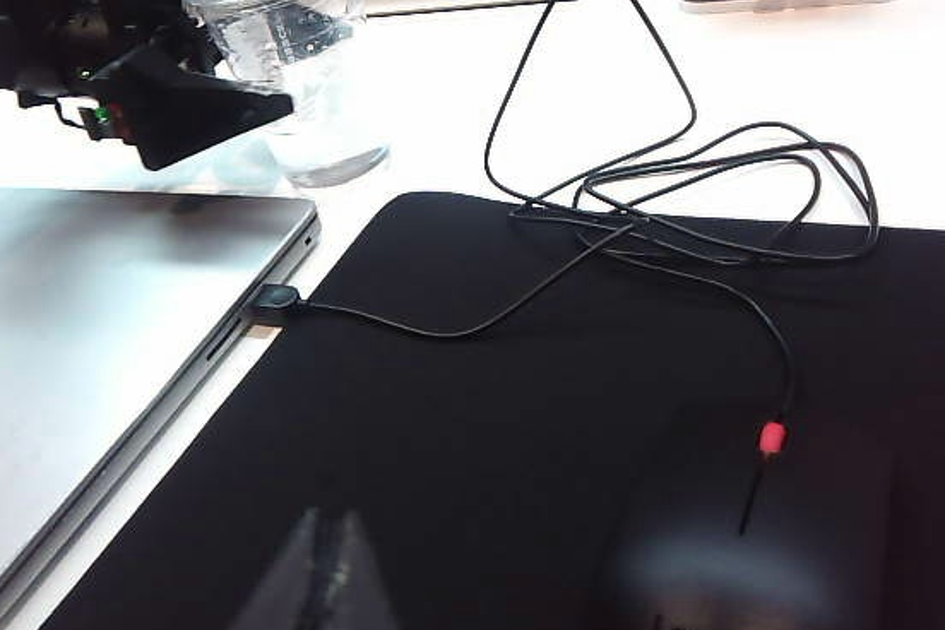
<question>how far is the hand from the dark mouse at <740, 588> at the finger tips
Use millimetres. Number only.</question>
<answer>121</answer>
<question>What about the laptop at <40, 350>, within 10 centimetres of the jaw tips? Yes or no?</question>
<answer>no</answer>
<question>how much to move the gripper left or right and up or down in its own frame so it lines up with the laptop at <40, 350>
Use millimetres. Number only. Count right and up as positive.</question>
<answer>(-158, -140)</answer>
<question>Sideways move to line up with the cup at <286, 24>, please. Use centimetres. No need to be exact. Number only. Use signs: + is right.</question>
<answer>-6</answer>
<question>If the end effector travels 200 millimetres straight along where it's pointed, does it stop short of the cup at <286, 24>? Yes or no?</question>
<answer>yes</answer>
